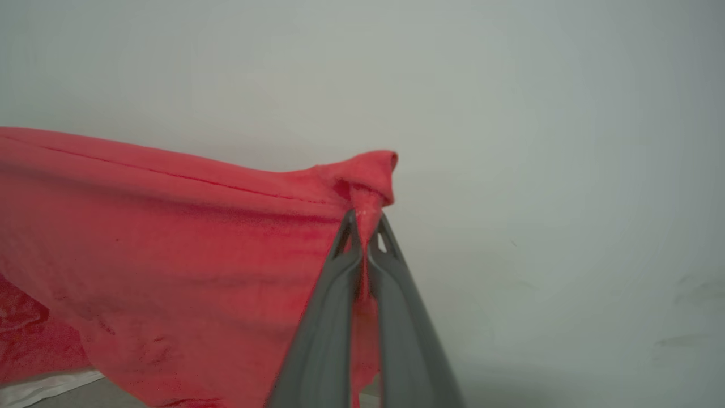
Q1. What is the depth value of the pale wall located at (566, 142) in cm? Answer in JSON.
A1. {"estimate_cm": 24.0}

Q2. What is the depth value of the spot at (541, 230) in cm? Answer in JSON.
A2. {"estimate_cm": 28.3}

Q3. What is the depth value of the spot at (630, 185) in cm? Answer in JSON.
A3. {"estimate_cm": 24.8}

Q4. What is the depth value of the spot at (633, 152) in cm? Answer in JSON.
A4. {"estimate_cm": 23.5}

